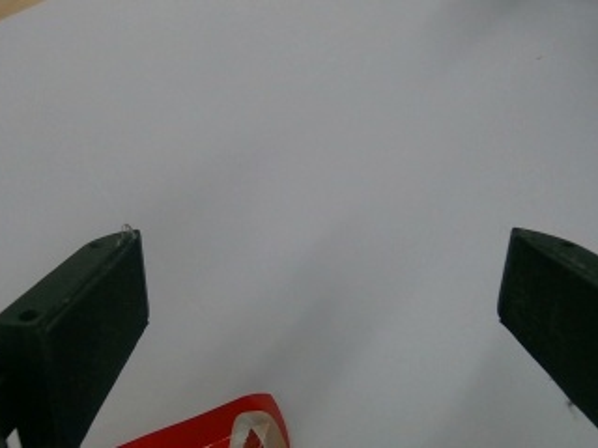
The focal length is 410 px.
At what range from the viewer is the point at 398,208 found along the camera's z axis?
208 millimetres

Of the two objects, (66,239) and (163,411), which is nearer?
(163,411)

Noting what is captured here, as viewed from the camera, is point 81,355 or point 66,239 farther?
point 66,239

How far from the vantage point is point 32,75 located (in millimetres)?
268

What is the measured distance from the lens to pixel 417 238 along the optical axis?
19.8 cm

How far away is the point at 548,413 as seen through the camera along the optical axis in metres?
0.155

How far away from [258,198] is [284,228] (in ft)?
0.076

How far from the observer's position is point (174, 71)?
269mm

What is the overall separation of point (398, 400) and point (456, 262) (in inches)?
2.74

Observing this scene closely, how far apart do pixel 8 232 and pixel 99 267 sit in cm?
16.7

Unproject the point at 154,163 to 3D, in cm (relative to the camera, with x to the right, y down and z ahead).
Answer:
(-8.2, -3.4, 22.4)

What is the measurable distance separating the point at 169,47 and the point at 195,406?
241 millimetres

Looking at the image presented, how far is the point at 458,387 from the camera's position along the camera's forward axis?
0.160 metres

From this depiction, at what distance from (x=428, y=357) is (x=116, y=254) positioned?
13.3cm

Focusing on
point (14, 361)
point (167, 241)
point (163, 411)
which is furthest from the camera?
point (167, 241)

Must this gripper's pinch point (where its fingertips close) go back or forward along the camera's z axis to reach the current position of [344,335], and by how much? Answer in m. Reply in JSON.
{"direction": "forward", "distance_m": 0.057}

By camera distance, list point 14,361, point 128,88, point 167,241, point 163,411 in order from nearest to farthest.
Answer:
point 14,361 → point 163,411 → point 167,241 → point 128,88

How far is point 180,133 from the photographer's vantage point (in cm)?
23.7

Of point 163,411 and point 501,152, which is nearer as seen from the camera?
point 163,411

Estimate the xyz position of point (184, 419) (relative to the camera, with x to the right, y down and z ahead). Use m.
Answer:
(-0.044, 0.075, 0.153)

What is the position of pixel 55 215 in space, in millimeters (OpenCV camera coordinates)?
(-128, -4, 205)

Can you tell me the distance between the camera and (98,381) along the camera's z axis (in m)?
0.072

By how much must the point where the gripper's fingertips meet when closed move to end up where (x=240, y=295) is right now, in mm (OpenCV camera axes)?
(-30, 25, 67)

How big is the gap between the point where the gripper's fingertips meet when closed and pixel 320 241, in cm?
8.3

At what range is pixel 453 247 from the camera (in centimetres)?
19.5

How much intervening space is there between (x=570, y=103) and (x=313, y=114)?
0.156 meters

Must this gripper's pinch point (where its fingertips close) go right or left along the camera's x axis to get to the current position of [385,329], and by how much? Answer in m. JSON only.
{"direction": "right", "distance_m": 0.032}
